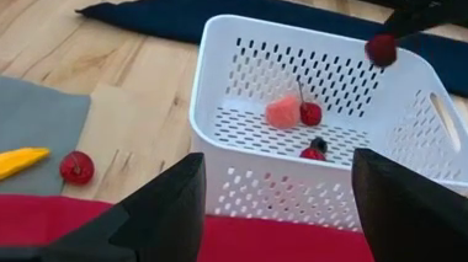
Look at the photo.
Question: Set the gripper width for the red cherry at (x=76, y=167): how wide is it in m? Digits only.
Answer: 0.024

Question: Tell me how far into the scene the red cherry at (x=76, y=167) sits, measured from the camera. [m] Digits only.
Answer: 0.278

